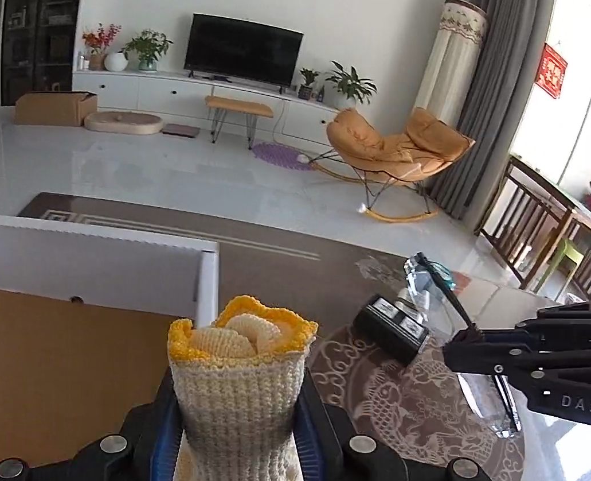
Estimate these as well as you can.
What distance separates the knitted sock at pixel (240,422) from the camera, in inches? 3.5 in
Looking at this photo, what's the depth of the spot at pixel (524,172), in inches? 85.4 in
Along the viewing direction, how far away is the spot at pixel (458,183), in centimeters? 261.6 cm
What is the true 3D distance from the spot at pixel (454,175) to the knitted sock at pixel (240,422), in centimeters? 294.1 cm
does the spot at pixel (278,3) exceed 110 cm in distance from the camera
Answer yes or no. yes
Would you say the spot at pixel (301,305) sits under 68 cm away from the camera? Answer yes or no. yes
